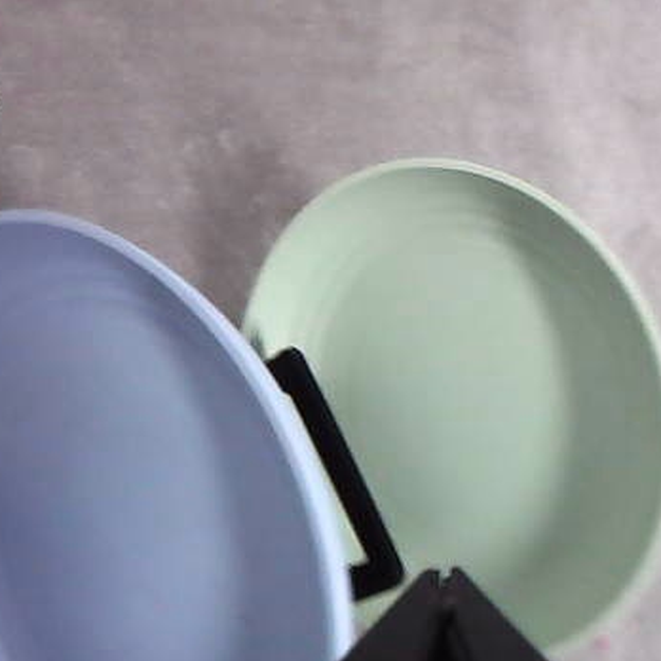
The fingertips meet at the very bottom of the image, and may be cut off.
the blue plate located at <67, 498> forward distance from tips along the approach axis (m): 0.137
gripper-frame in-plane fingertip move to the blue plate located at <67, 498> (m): left: 0.116, then down: 0.044
